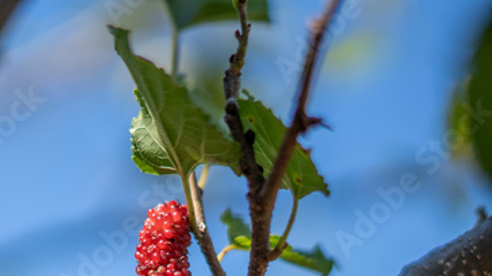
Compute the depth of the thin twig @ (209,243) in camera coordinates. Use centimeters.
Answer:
24.7 centimeters.
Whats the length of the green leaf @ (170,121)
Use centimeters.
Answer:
4.3 centimeters.
